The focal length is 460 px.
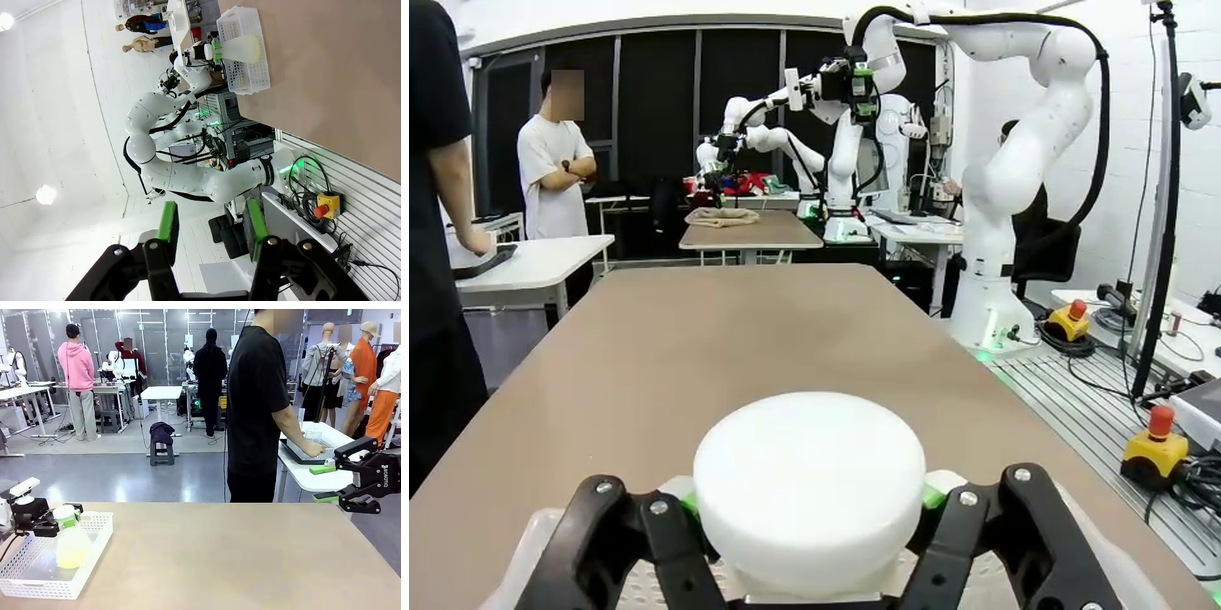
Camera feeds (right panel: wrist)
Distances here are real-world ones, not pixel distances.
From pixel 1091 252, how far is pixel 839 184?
2.027 meters

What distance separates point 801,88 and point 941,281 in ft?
5.100

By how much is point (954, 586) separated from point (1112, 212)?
3.244m

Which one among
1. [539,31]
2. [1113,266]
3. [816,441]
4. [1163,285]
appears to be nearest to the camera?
[816,441]

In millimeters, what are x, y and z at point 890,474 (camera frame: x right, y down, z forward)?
(17, 36, 97)

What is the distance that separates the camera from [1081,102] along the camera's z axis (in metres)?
0.737

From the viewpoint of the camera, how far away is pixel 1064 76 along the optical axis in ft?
2.376

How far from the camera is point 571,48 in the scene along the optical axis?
4038 mm

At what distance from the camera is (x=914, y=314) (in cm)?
72.4

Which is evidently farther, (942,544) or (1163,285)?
(1163,285)

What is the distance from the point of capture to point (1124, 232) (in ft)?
8.057

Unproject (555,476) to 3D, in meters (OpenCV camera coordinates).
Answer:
(-0.210, 0.133, 0.316)

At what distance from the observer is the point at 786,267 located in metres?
0.994

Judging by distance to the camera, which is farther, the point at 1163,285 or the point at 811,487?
the point at 1163,285

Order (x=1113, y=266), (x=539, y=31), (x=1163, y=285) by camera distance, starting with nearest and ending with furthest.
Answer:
(x=1163, y=285)
(x=1113, y=266)
(x=539, y=31)

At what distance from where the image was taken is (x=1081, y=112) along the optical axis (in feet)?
2.438

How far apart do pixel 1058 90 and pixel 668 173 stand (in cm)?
468.1

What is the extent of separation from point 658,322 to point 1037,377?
0.697 meters

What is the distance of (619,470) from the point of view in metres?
0.335

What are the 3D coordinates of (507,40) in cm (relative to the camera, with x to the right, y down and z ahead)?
(-344.2, -305.5, 366.4)

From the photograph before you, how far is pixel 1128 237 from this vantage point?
2437 millimetres

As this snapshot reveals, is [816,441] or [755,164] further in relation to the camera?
[755,164]

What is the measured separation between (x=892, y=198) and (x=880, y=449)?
10.230 feet
